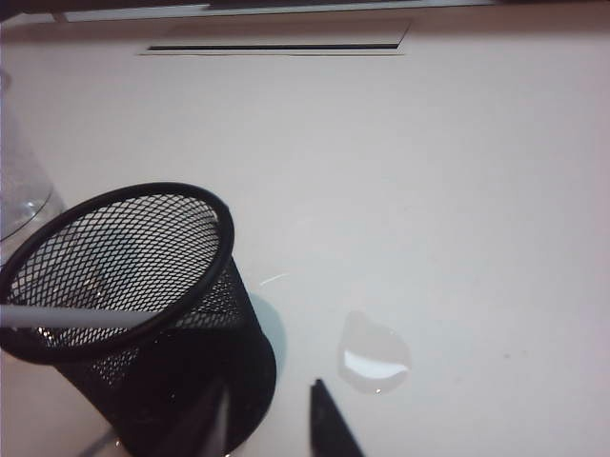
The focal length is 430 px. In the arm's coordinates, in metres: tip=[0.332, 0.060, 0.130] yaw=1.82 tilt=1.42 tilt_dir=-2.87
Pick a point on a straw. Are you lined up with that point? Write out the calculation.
Straw: at (77, 317)
Where the gripper would land if lowered vertically: below the image
Offset right in the image ≈ -0.081 m
Offset up in the image ≈ 0.048 m
Image right, in the arm's axes = (cos(yaw), sin(yaw)) = (cos(1.82), sin(1.82)) = (-0.247, 0.969)
Image up, in the arm's axes = (-sin(yaw), cos(yaw)) = (-0.969, -0.247)
Move = offset right × image right + offset up × image up = -0.081 × (-0.247, 0.969) + 0.048 × (-0.969, -0.247) = (-0.027, -0.090) m
New position = tip + move = (0.332, 0.060) + (-0.027, -0.090) = (0.305, -0.030) m
Length of the move = √((-0.027)² + (-0.090)²) = 0.094 m
Lined up (within 0.02 m)? 0.094 ≥ 0.02, so no
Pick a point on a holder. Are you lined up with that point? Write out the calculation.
Holder: at (125, 287)
Where the gripper would land if lowered vertically: below the image
Offset right in the image ≈ -0.096 m
Offset up in the image ≈ 0.098 m
Image right, in the arm's axes = (cos(yaw), sin(yaw)) = (cos(1.82), sin(1.82)) = (-0.247, 0.969)
Image up, in the arm's axes = (-sin(yaw), cos(yaw)) = (-0.969, -0.247)
Move = offset right × image right + offset up × image up = -0.096 × (-0.247, 0.969) + 0.098 × (-0.969, -0.247) = (-0.071, -0.117) m
New position = tip + move = (0.332, 0.060) + (-0.071, -0.117) = (0.261, -0.057) m
Length of the move = √((-0.071)² + (-0.117)²) = 0.137 m
Lined up (within 0.02 m)? 0.137 ≥ 0.02, so no
